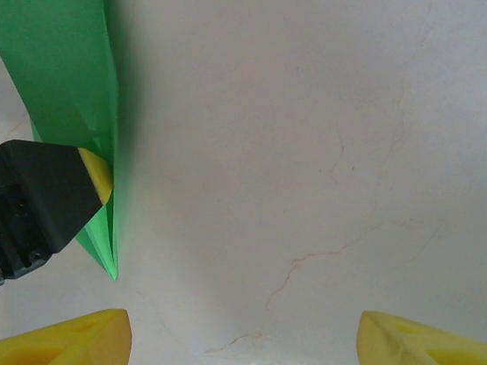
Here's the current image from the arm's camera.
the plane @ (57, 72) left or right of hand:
left
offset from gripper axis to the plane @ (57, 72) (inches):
left: 5 and up: 2
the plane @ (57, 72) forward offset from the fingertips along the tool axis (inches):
6
